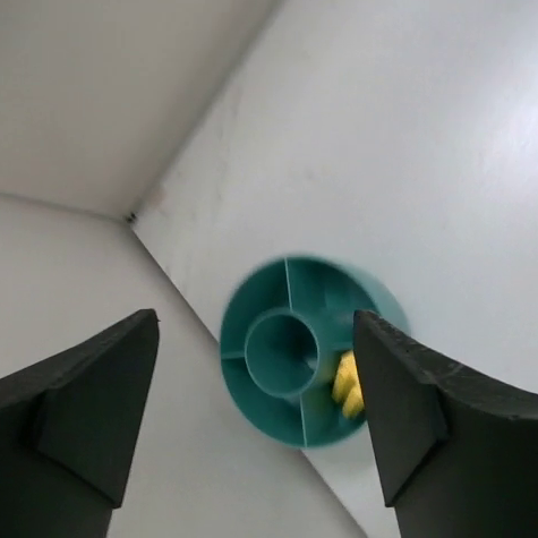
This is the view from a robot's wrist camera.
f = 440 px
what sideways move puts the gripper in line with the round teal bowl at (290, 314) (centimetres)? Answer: right: 2.1 centimetres
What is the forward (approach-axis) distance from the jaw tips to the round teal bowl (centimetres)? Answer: 9.6 centimetres
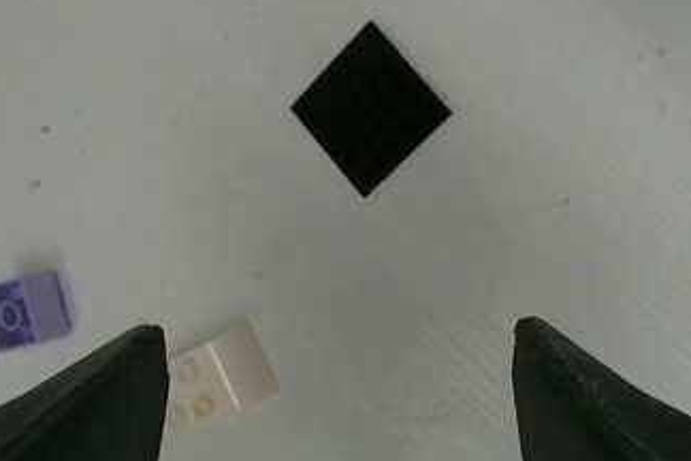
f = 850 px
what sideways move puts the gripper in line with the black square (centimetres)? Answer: right: 0.6 centimetres
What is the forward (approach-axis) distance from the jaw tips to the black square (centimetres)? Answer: 16.2 centimetres
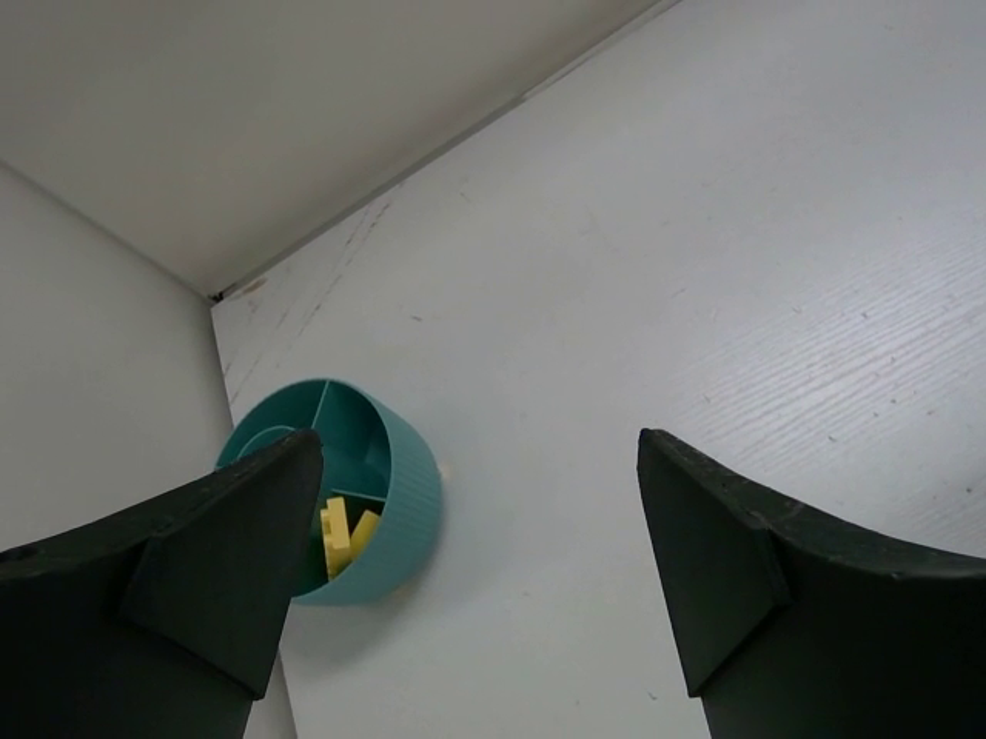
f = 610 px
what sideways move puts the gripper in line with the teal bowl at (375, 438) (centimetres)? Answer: left: 8.8 centimetres
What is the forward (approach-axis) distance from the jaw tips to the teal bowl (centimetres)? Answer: 17.5 centimetres
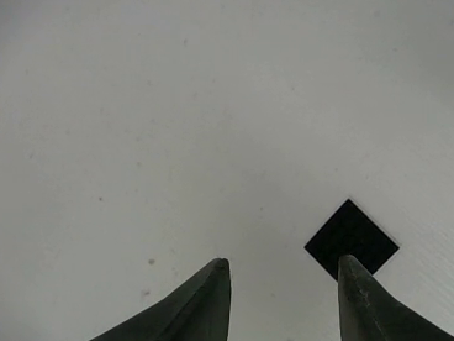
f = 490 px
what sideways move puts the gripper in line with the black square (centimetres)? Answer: right: 3.9 centimetres
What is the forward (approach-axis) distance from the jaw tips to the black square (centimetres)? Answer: 11.9 centimetres
